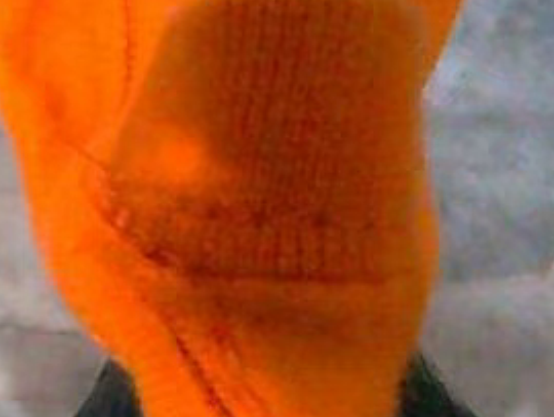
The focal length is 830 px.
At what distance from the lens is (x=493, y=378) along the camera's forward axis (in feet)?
2.695

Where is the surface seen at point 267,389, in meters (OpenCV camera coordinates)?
(-0.001, 0.013, 0.058)

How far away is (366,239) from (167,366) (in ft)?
0.056

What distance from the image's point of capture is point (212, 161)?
5.5 cm

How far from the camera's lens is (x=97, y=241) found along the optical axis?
59 mm

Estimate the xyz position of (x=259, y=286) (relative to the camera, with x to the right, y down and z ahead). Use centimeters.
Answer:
(-0.1, 0.5, 5.7)

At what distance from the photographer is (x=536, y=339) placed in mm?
847

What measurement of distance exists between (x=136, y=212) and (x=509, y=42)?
102.2 centimetres

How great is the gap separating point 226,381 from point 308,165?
1.6cm

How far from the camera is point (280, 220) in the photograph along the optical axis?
0.058 m

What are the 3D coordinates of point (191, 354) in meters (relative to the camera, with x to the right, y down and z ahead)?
(-0.006, 0.010, 0.058)

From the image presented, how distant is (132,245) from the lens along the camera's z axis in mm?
57

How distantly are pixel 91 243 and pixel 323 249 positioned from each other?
1.7 centimetres

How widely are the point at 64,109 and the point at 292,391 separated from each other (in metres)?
0.039

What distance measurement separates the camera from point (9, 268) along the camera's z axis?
821 mm

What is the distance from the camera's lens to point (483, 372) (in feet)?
2.701

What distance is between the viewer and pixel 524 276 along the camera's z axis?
876 millimetres
